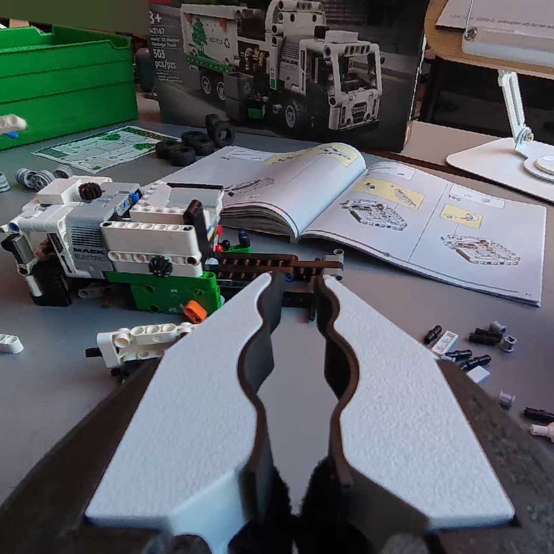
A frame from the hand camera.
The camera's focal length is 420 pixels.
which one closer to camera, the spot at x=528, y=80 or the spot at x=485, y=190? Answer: The spot at x=485, y=190 is closer.
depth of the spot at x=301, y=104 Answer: Looks like 56.6 centimetres.
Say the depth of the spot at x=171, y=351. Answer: Its depth is about 9.8 centimetres.
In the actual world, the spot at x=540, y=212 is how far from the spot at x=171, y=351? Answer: ~41.9 centimetres
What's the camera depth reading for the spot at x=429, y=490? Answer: Close to 6.2 centimetres.
